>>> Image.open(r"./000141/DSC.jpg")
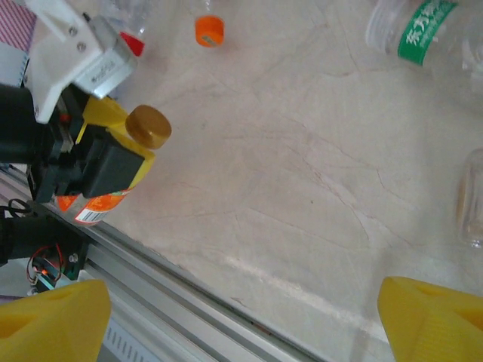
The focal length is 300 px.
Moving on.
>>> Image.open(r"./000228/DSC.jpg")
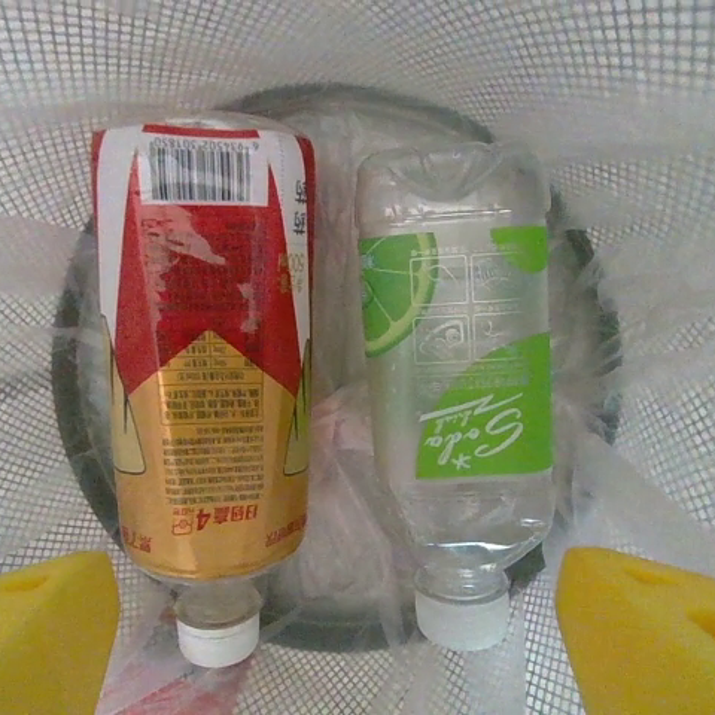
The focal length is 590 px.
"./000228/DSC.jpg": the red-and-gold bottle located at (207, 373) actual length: 0.183 m
